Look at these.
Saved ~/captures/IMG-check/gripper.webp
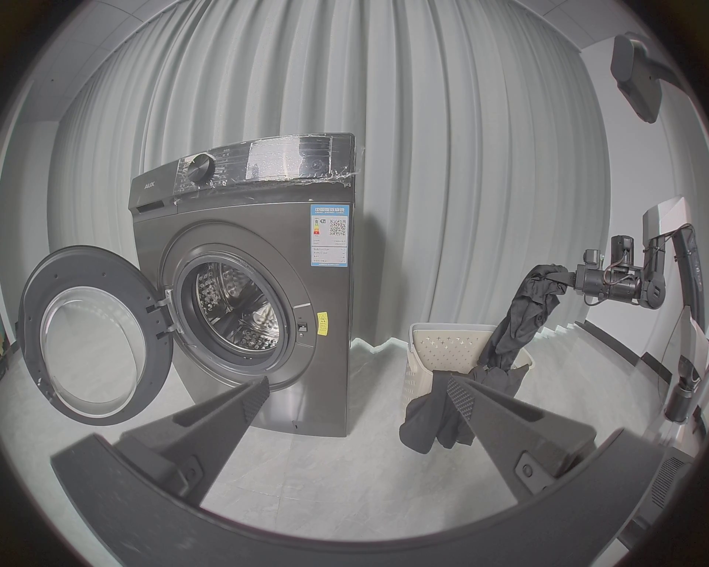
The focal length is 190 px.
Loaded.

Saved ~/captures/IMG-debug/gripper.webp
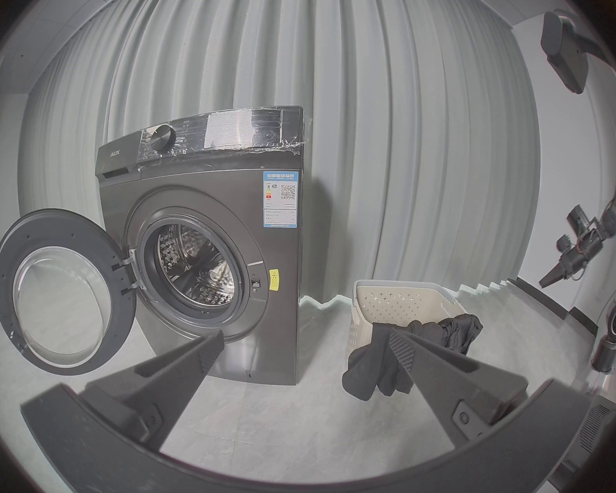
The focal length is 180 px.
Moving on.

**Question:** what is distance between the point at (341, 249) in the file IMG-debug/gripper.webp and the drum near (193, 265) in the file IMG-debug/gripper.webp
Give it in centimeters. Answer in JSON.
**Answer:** {"answer_cm": 77.2}

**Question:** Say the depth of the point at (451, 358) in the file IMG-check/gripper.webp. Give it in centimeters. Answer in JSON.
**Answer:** {"answer_cm": 68.3}

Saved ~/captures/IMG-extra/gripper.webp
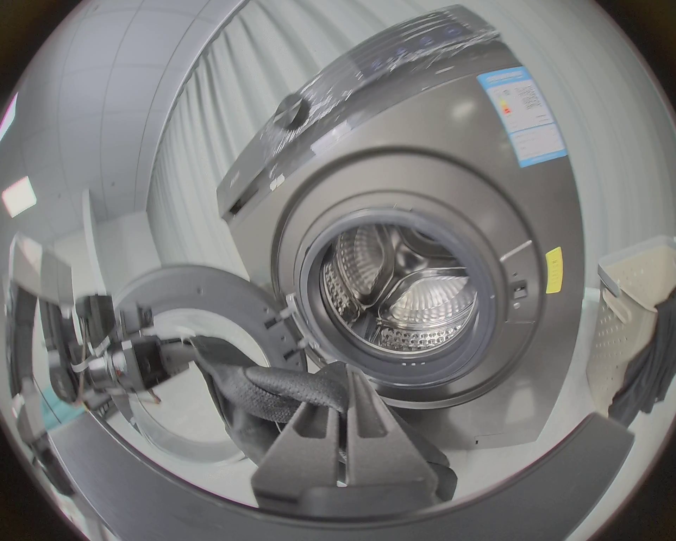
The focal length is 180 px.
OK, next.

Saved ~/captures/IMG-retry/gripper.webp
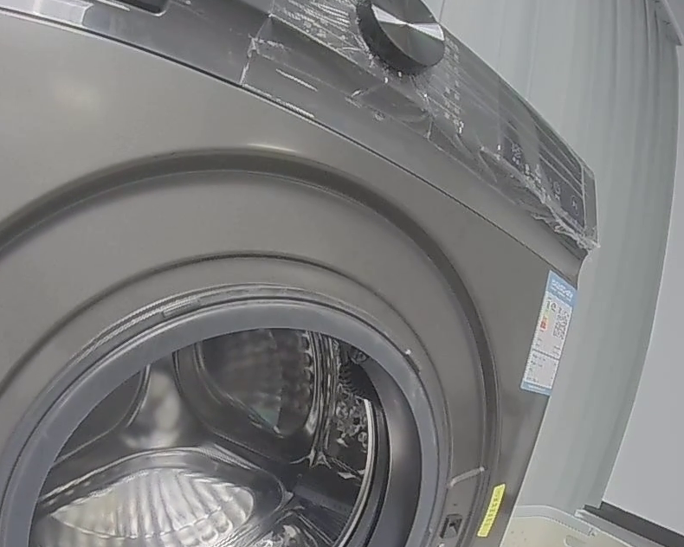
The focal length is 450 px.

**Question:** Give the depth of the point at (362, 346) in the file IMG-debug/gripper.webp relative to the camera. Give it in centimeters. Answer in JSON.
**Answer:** {"answer_cm": 48.4}

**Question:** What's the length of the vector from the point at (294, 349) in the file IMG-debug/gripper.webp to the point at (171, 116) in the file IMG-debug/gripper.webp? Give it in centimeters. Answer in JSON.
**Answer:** {"answer_cm": 124.3}

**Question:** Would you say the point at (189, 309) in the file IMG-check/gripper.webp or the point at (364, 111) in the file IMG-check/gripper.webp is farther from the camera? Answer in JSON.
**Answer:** {"answer": "point at (364, 111) in the file IMG-check/gripper.webp"}

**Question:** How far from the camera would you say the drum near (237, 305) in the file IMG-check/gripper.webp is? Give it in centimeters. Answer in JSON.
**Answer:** {"answer_cm": 73.1}

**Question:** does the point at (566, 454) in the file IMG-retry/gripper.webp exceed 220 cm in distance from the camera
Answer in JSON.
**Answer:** {"answer": false}

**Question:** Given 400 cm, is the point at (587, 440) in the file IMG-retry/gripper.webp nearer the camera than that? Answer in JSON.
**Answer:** {"answer": true}

